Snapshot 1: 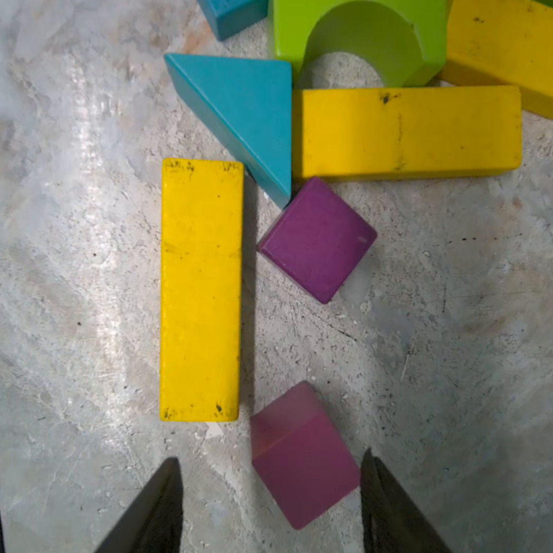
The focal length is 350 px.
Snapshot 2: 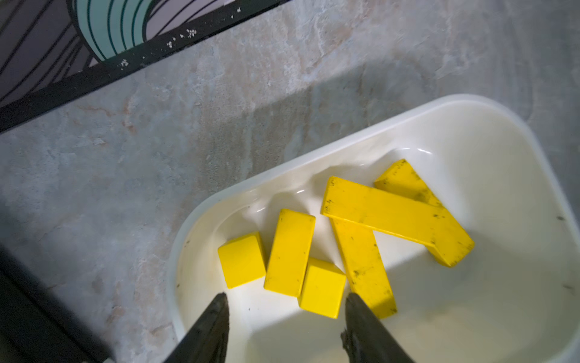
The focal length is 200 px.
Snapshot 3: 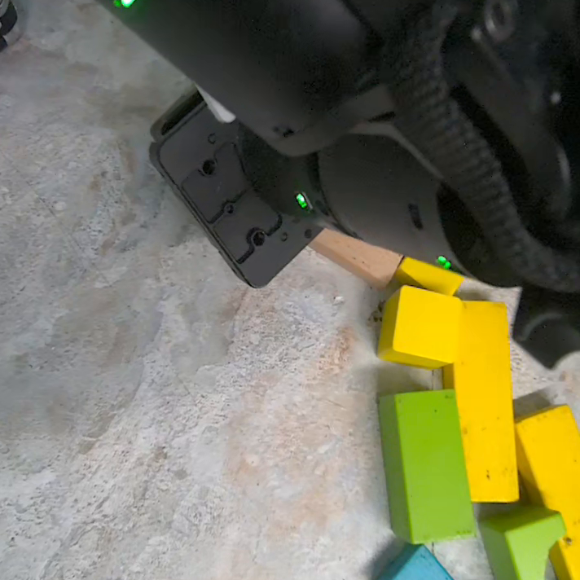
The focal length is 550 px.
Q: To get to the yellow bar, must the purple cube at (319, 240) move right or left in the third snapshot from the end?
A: Left.
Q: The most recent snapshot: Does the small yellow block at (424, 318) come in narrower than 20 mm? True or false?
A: False.
